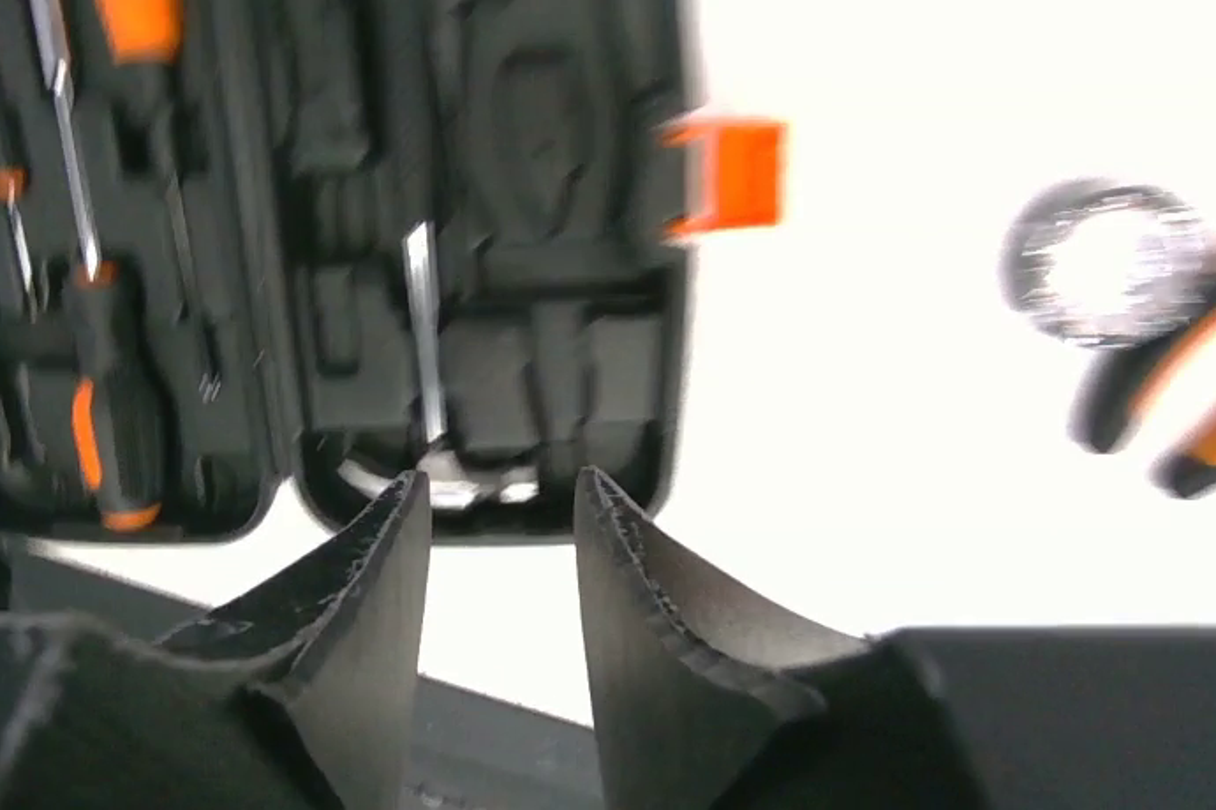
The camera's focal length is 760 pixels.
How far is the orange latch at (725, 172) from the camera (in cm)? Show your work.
Real span ≈ 3.7 cm
Edge pixels: (725, 118), (725, 229)
Span in pixels = 229 − 118 = 111 px
Distance from the camera = focal length × real span ÷ span in pixels = 760 × 3.7 ÷ 111 = 25.3 cm
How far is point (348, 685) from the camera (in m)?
0.075
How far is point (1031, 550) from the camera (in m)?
0.296
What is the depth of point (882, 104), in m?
0.260
